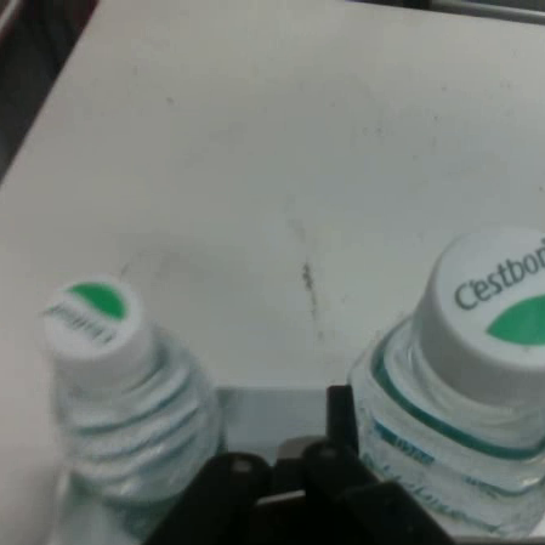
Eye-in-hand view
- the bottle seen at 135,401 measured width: 5.4 cm
